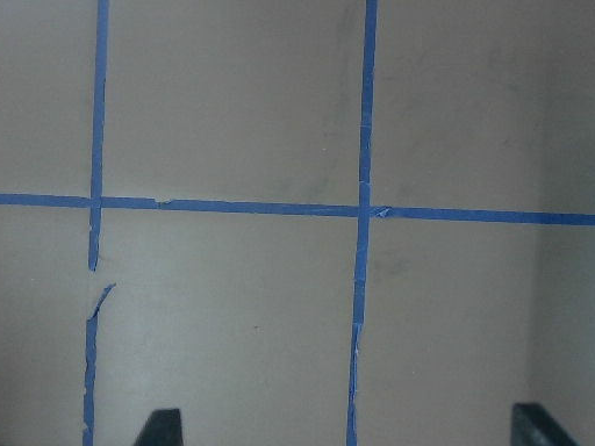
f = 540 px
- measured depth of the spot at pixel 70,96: 19.5 in.
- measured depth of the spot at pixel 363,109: 19.0 in.
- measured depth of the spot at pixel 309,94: 19.1 in.
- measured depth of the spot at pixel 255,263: 19.4 in.
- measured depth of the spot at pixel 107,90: 19.5 in.
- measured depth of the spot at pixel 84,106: 19.5 in.
